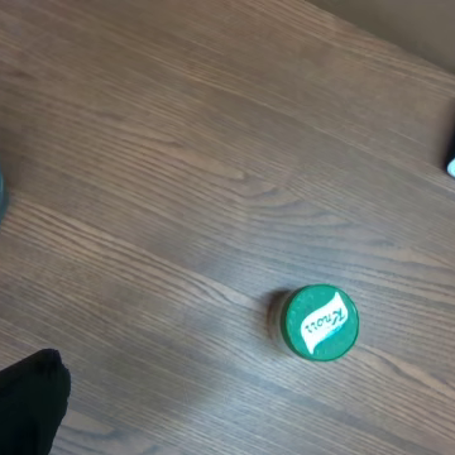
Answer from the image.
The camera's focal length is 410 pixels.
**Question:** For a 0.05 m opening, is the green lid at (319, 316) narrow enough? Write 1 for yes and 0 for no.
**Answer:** 0

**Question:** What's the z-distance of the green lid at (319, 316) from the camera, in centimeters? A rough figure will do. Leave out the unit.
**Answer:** 35

